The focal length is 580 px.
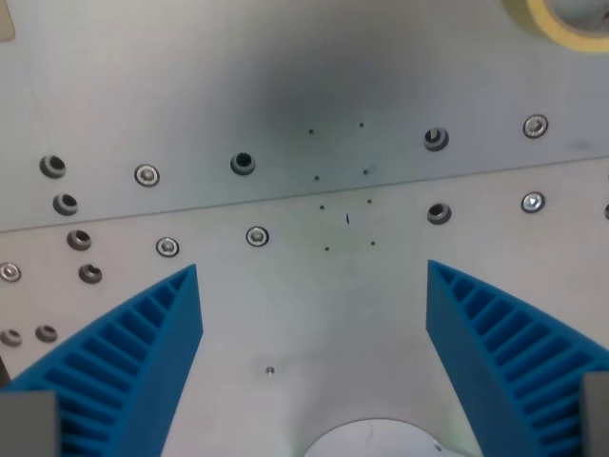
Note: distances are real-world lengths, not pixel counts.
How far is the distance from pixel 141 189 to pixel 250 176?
0.082 m

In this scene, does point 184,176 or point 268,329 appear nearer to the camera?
point 184,176

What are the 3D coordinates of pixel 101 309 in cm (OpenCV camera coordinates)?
(-16.8, 5.6, 47.9)

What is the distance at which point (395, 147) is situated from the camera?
422 mm

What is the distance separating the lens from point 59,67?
15.28 inches

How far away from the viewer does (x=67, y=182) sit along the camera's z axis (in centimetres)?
42.6

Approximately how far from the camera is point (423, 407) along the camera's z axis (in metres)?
0.540

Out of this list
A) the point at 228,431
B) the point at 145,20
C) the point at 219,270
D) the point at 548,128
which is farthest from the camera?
the point at 228,431

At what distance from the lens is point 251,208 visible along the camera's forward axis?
17.36 inches

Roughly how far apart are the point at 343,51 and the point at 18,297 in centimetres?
32.0

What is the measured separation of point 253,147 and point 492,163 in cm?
17.7

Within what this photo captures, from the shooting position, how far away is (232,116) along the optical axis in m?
0.408

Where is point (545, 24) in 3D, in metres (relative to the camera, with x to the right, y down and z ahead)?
(0.141, -0.128, 0.343)

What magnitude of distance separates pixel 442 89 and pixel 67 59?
254 mm

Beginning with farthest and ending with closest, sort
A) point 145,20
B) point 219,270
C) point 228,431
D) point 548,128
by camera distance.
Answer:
point 228,431, point 219,270, point 548,128, point 145,20

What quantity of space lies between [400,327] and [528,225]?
13.4cm

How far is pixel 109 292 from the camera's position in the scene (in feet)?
1.547

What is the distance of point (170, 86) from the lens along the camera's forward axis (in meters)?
0.396

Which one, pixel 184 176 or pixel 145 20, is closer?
pixel 145 20

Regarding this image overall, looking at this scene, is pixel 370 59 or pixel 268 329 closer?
pixel 370 59

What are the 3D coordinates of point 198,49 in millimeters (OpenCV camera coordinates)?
(-71, -127, 386)

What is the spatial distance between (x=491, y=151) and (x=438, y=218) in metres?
0.063

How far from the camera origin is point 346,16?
380 millimetres
